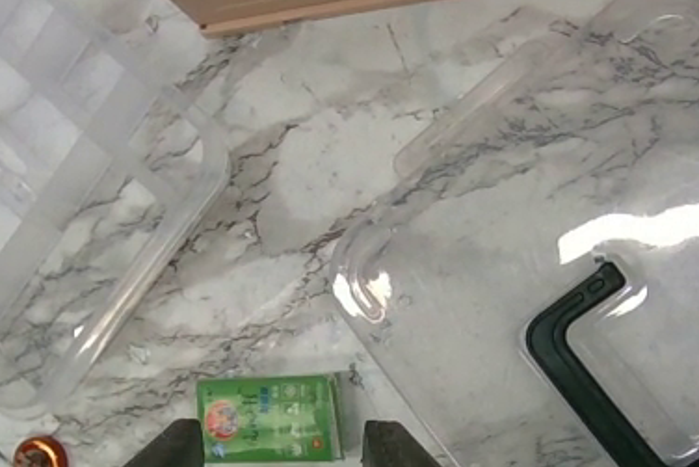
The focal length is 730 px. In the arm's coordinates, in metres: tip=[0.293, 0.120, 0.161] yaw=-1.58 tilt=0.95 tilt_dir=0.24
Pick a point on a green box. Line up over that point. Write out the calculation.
Green box: pixel (257, 419)
Where the gripper would land: (414, 399)
Error right in the picture: about -0.057 m
Error up in the picture: about -0.008 m
Picture right, in the arm's axes = (cos(yaw), sin(yaw)) = (cos(-1.58), sin(-1.58)) = (-0.009, -1.000)
Picture up, in the arm's axes = (-sin(yaw), cos(yaw)) = (1.000, -0.009)
Move = error right * picture right + error up * picture up = -0.057 * (-0.009, -1.000) + (-0.008) * (1.000, -0.009) = (-0.007, 0.057) m
Goal = tip + move = (0.293, 0.120) + (-0.007, 0.057) = (0.286, 0.177) m
Distance to move = sqrt((-0.007)^2 + 0.057^2) = 0.057 m
Lined up before the move (within 0.02 m)? 0.057 >= 0.02, so no
